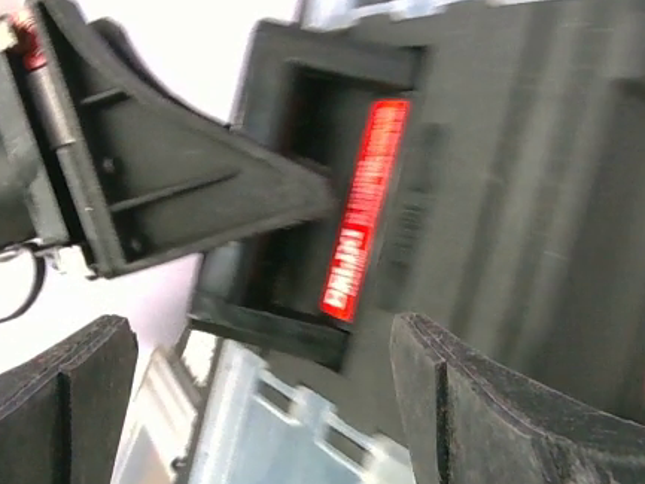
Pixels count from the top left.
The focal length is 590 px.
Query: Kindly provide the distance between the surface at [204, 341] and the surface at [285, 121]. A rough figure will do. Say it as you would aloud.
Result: Fifty-one centimetres.
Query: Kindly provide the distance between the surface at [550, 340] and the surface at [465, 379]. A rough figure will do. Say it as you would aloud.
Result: Nine centimetres.
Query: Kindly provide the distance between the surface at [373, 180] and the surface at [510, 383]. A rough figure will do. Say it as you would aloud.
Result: Fourteen centimetres.
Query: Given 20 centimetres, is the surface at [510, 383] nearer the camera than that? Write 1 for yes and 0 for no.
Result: 1
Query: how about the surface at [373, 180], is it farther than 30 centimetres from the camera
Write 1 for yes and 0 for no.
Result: 0
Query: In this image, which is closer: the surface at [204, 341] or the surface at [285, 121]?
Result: The surface at [285, 121].
